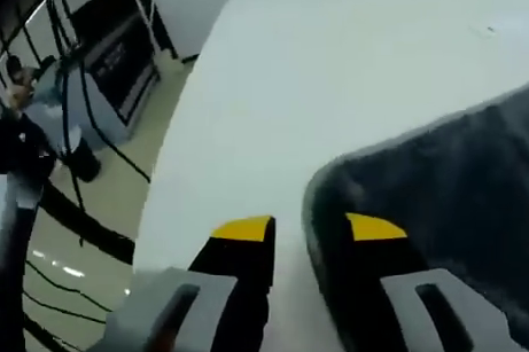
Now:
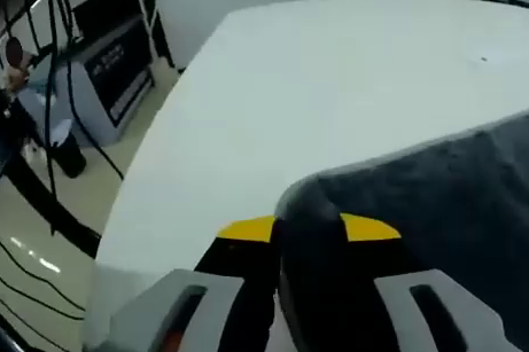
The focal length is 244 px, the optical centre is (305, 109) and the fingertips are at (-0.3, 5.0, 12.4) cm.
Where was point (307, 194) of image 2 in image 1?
[336, 180]
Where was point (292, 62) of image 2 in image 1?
[301, 45]
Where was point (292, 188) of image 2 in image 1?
[318, 173]
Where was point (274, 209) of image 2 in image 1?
[304, 196]
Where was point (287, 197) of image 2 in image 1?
[315, 182]
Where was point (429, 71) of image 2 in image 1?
[438, 45]
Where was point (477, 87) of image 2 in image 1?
[486, 59]
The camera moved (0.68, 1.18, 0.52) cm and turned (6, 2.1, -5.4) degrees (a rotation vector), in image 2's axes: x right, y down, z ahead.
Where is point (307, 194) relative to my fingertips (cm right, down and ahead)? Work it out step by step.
Match in image 1: (336, 180)
Lens distortion: small
Corrected for the turn = (336, 180) rotated by (-6, -2.1, 5.4) degrees = (320, 211)
Disparity in y = 211 - 194 = 17 px
Pixels from centre = 211 - 109 = 102 px
Depth = (focal length * move down - pixels from centre * move ahead) / disparity = (244 * 1.18 - 102 * 0.52) / 17 = (287.92 - 53.04) / 17 = 234.88 / 17 = 13.8 cm
Right of the camera: about 0.1 cm
Down from the camera: about 5.1 cm
From the fingertips = (right, down, depth) - fingertips = (0.1, 5.1, 13.8) - (-0.3, 5.0, 12.4) = (0.4, 0.1, 1.4) cm
Between the fingers? maybe
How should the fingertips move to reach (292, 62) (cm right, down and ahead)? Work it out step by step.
Match in image 1: (301, 45)
Lens distortion: too large to triangulate
Estimated depth: about 34.8 cm
Right of the camera = (x - centre x) * depth / focal length = (292 - 305) * 34.8 / 244 = -1.9 cm
Down from the camera = (y - centre y) * depth / focal length = (62 - 109) * 34.8 / 244 = -6.7 cm
From the fingertips = (right, down, depth) - fingertips = (-1.9, -6.7, 34.8) - (-0.3, 5.0, 12.4) = (-1.6, -11.7, 22.4) cm
Between the fingers? no
